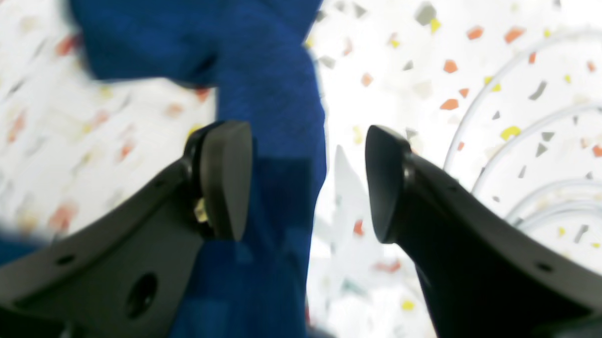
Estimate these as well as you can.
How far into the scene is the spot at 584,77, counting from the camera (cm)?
About 17 centimetres from the camera.
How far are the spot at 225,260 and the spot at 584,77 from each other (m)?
approx 0.26 metres
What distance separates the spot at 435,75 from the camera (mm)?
Roughly 169 millimetres from the viewpoint.
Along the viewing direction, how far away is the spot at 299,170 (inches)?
Estimated at 7 inches.
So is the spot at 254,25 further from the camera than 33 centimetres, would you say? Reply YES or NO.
NO
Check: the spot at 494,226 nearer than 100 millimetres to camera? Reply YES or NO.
YES
